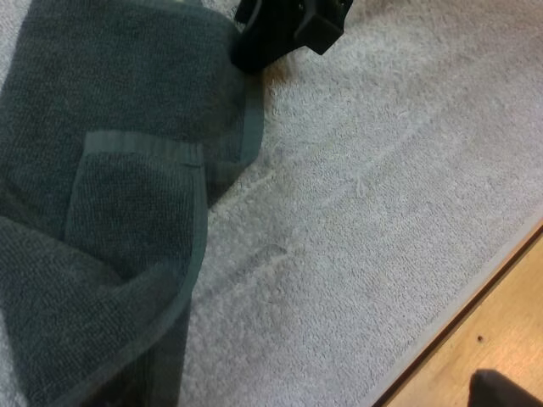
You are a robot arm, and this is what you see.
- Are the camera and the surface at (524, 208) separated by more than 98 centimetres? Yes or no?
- no
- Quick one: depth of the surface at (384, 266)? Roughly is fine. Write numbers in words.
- thirty-five centimetres
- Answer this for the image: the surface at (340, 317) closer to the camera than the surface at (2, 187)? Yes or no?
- no
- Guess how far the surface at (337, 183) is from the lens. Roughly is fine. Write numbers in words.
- thirty-six centimetres
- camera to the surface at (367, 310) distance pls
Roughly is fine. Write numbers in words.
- thirty-four centimetres
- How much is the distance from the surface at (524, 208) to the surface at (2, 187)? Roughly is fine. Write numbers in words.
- thirty-five centimetres
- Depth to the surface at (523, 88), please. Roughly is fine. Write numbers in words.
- forty-two centimetres
